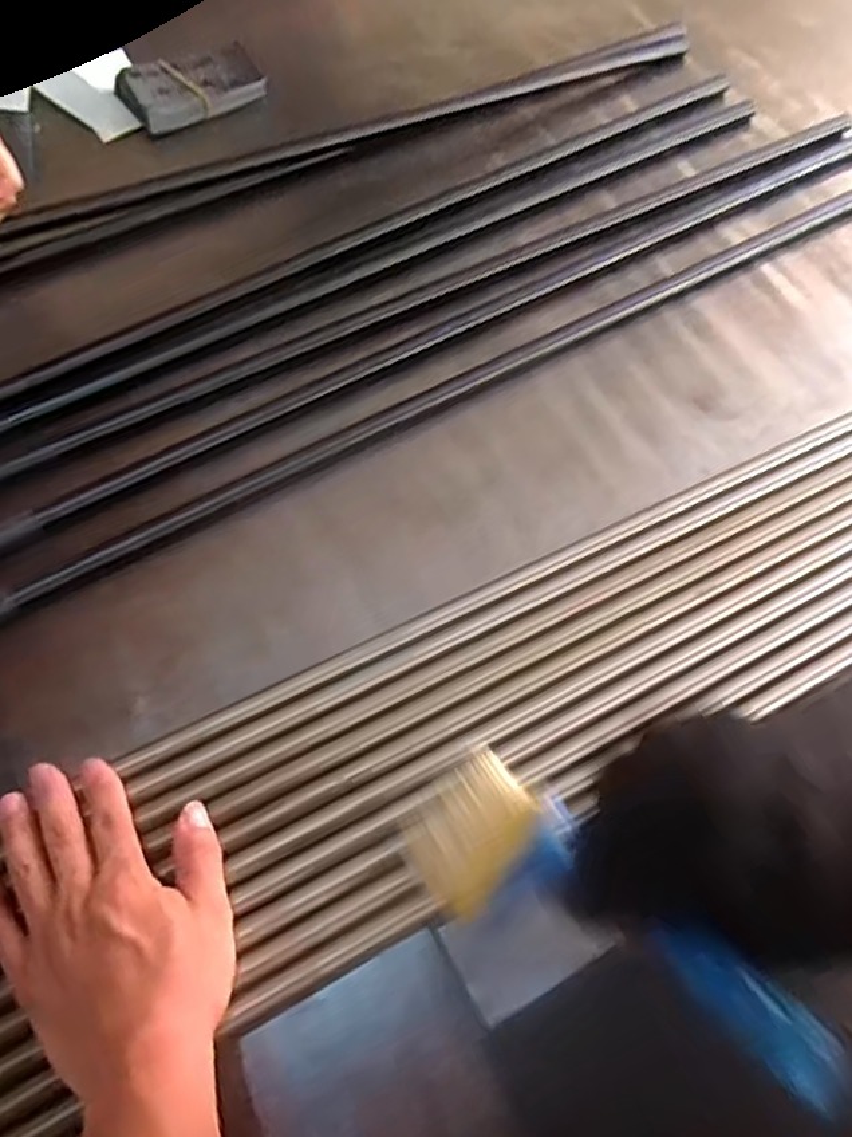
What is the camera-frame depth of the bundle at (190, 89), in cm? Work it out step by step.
Edge pixels: (127, 108), (255, 64)
Actual size across the line of sight: about 12.7 cm
Apparent size = sqrt((255 - 127)^2 + (108 - 64)^2) = 135 px
Focal length: about 840 px
Distance = focal length * actual size / apparent size = 840 * 12.7 / 135 = 79.0 cm
